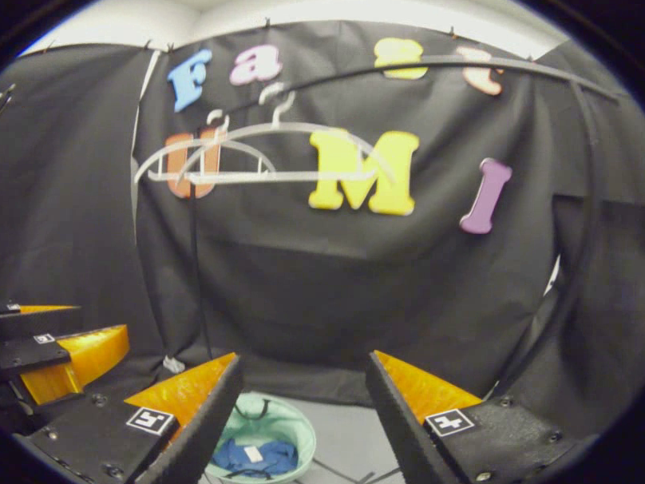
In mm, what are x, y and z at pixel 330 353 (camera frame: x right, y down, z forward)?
(39, 539, 999)

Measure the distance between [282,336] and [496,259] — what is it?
91.8 centimetres

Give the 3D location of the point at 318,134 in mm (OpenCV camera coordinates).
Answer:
(-9, -414, 796)

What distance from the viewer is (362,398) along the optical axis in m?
0.977

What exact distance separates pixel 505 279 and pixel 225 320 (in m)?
1.170

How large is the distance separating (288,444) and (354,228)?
0.782 metres

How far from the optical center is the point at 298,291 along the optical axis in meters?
0.929

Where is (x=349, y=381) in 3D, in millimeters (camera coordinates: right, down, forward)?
(136, 725, 1014)

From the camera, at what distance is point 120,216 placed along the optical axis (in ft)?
2.749

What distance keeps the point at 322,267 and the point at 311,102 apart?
2.202ft

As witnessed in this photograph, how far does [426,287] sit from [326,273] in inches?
14.88

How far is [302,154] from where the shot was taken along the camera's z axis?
826mm

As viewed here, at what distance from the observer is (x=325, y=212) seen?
0.859 m

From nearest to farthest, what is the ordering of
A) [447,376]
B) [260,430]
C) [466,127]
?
[260,430], [466,127], [447,376]

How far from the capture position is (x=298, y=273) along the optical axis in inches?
35.85

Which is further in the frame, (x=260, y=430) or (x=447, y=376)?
(x=447, y=376)

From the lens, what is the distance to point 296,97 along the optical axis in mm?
783

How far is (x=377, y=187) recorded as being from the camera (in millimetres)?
800

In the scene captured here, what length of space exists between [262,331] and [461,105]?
1270mm

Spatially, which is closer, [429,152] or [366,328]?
[429,152]

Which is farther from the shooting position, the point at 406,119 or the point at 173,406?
the point at 406,119

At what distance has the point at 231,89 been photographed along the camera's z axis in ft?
2.634

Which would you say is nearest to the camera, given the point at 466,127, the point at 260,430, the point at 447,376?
the point at 260,430
